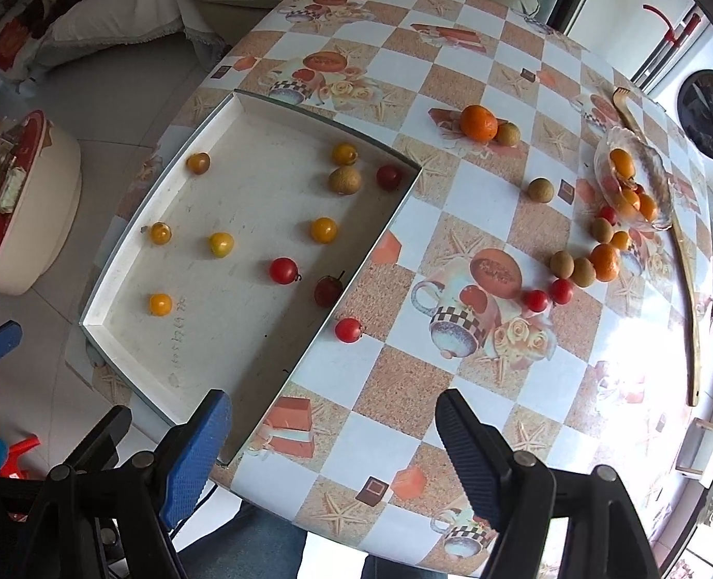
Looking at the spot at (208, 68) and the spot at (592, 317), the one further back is the spot at (208, 68).
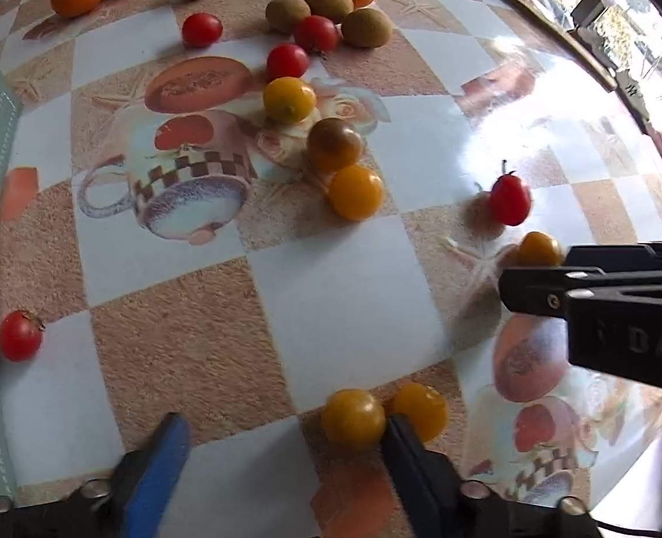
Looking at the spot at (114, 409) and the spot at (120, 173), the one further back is the spot at (120, 173).
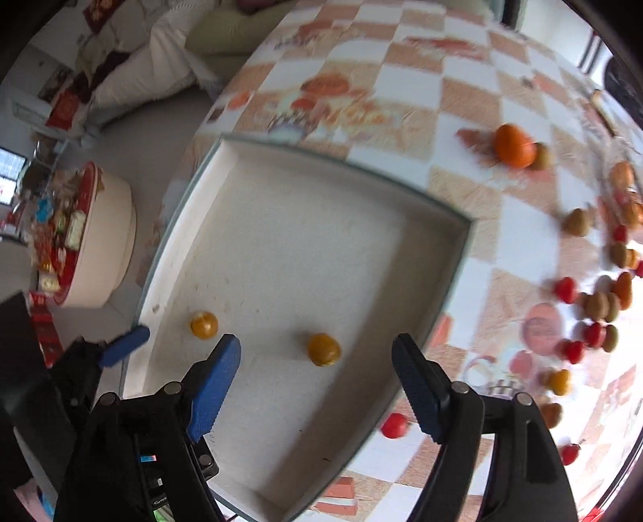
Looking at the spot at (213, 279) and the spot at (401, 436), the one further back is the spot at (213, 279).
